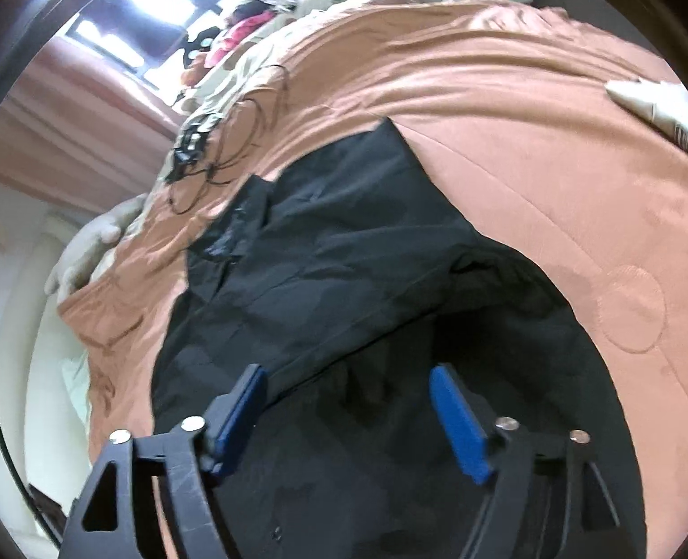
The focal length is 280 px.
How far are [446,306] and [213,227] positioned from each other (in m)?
0.389

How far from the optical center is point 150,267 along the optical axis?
541 mm

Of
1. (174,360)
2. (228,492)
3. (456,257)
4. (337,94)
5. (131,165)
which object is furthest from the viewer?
(131,165)

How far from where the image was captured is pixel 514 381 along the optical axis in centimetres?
11.4

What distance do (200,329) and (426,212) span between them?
28.9 centimetres

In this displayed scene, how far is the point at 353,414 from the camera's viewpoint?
163 mm

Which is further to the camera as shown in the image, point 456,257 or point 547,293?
point 456,257

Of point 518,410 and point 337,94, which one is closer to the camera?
point 518,410

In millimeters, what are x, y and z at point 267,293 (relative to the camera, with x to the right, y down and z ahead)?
(-69, 12, 241)

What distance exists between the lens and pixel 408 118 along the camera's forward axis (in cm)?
26.5

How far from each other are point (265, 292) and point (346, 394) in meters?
0.120

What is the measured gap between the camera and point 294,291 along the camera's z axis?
220 mm

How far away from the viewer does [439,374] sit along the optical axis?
0.098m

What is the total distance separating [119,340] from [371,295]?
844 millimetres

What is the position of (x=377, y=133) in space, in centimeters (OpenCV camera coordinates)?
(3.2, -14.4, 24.4)

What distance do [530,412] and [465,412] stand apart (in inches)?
2.51

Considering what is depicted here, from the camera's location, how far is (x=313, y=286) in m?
0.209

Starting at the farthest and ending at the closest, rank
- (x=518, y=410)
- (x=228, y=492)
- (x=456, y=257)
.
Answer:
(x=228, y=492)
(x=456, y=257)
(x=518, y=410)

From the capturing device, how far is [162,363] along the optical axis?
34.6 centimetres

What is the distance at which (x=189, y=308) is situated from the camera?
36.1 cm

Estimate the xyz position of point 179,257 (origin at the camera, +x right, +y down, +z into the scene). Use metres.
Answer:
(-0.346, -0.051, 0.507)

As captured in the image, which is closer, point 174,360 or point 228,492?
point 228,492

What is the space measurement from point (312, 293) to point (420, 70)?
339mm
